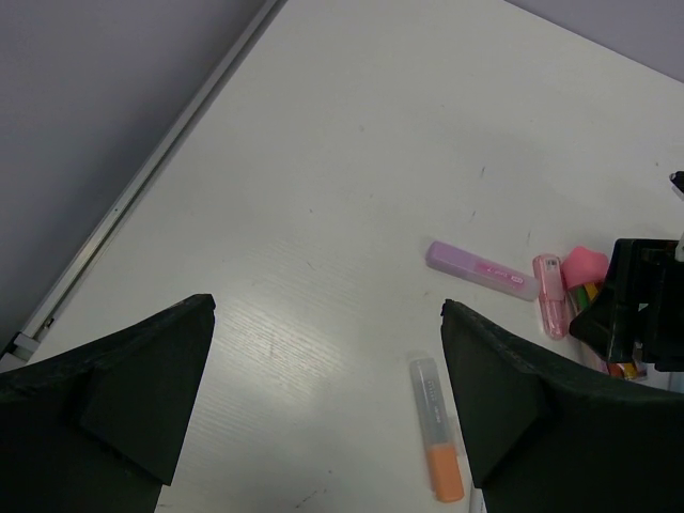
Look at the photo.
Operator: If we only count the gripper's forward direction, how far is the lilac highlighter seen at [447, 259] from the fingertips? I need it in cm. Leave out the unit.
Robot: 17.8
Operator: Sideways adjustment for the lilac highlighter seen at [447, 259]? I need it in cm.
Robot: right 10.6
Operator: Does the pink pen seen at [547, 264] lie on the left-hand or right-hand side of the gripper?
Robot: right
